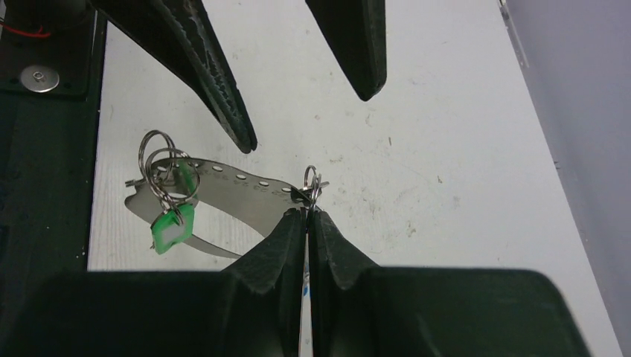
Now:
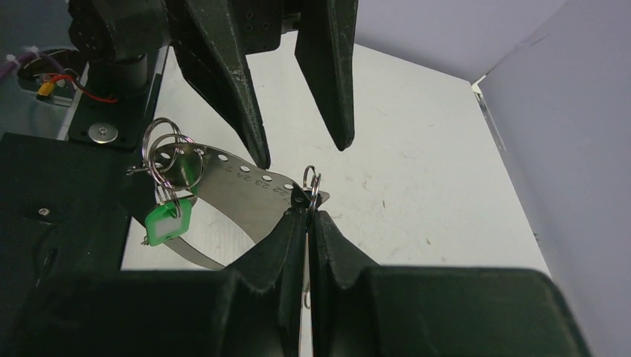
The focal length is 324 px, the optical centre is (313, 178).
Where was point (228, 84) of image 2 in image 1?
moved
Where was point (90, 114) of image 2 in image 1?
[18, 54]
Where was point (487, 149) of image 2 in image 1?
[507, 67]
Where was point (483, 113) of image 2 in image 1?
[505, 22]
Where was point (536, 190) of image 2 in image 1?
[561, 113]
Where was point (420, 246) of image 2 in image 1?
[431, 186]
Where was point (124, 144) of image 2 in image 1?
[71, 92]
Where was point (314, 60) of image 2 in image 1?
moved
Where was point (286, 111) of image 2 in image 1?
[270, 35]
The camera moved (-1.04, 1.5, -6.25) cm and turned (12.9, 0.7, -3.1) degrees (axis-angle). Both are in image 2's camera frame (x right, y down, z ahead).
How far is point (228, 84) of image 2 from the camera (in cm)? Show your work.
Match in image 1: it moved, so can't triangulate
Depth ≈ 14.0 cm
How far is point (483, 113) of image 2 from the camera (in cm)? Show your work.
Match in image 1: (505, 22)
Lens distortion: small
With the camera's turn undone = (505, 22) rotated by (-12.9, -0.7, 3.1) degrees = (492, 114)
Parallax in x = 492 − 483 = 9 px, too small to triangulate
Depth ≈ 82.0 cm
